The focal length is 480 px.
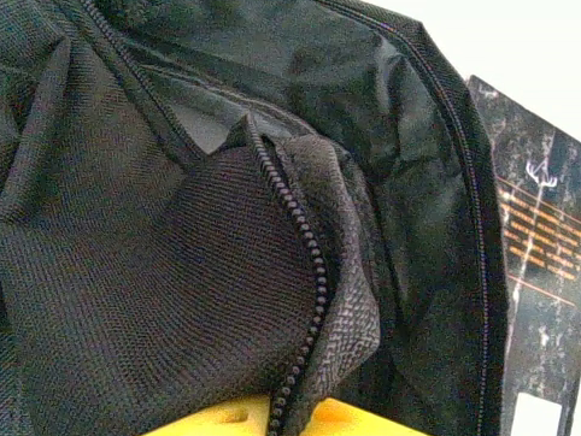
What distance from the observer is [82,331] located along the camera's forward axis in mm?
103

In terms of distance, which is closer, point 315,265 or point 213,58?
point 315,265

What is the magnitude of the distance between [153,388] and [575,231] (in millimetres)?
319

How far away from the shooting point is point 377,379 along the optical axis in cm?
21.7

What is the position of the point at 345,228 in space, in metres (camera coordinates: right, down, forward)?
(0.010, 0.002, 0.090)

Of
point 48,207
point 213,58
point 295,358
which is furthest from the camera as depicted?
point 213,58

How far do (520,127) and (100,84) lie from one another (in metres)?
0.256

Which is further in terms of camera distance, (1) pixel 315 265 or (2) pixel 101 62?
(2) pixel 101 62

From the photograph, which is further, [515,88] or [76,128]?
[515,88]

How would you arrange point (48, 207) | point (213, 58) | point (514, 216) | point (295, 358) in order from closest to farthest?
point (295, 358)
point (48, 207)
point (213, 58)
point (514, 216)

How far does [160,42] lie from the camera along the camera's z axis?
0.189 m

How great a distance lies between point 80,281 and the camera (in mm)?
116

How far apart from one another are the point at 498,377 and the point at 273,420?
0.433 ft

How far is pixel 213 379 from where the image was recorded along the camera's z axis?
0.275ft

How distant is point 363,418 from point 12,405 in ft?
0.398

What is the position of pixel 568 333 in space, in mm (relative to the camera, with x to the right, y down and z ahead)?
(180, 75, 309)

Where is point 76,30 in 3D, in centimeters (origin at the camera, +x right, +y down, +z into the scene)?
(-7.4, -6.5, 16.3)

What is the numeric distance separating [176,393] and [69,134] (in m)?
0.108

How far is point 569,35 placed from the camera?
1.140 ft

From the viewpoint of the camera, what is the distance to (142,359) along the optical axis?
0.308 ft

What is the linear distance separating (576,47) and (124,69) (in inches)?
12.91

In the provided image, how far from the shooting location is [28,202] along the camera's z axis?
0.141 metres

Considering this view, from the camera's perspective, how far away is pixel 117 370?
9.3cm
